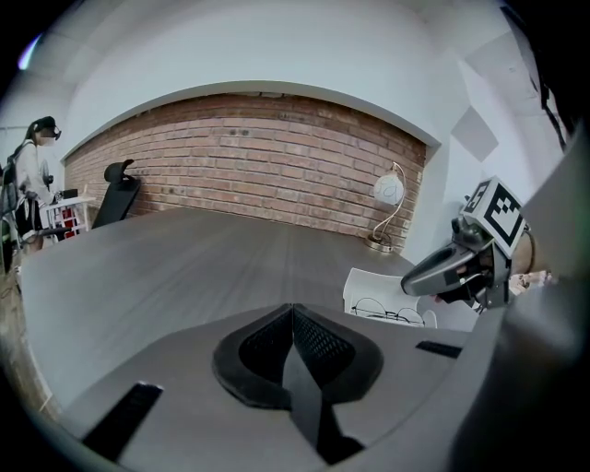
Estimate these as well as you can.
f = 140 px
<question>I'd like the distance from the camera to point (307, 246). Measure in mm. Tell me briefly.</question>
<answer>From where the picture was taken, point (307, 246) is about 468 mm away.</answer>
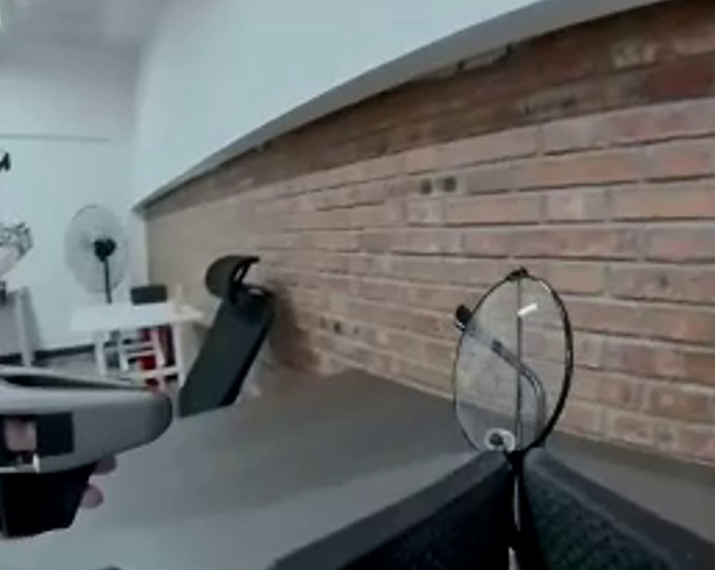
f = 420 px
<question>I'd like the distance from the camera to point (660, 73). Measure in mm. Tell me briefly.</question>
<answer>From where the picture was taken, point (660, 73) is about 438 mm away.</answer>
